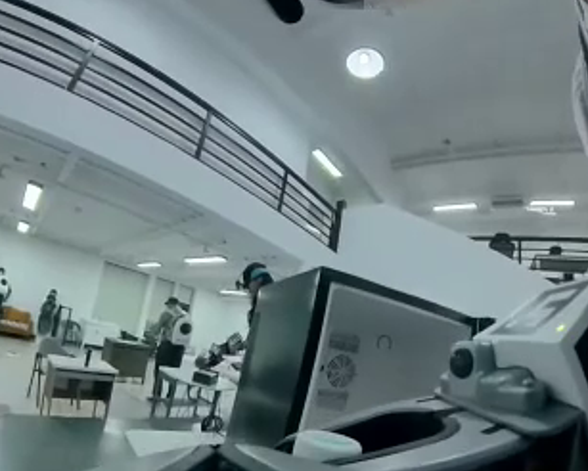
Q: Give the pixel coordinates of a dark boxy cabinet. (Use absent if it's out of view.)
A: <357, 360>
